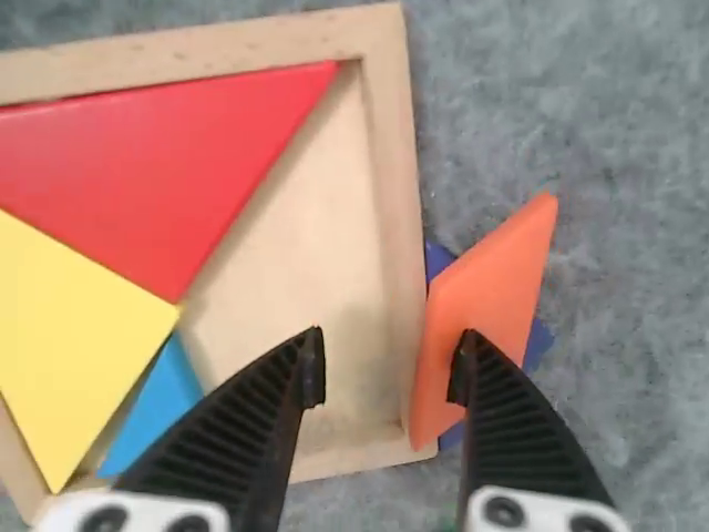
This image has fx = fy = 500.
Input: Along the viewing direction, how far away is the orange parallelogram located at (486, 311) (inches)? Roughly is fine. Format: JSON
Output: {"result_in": 5}
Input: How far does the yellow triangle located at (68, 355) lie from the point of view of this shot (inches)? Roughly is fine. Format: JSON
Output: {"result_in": 5}
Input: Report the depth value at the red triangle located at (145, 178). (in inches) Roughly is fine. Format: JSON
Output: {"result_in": 5}
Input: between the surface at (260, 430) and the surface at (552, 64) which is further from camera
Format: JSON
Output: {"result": "surface at (552, 64)"}
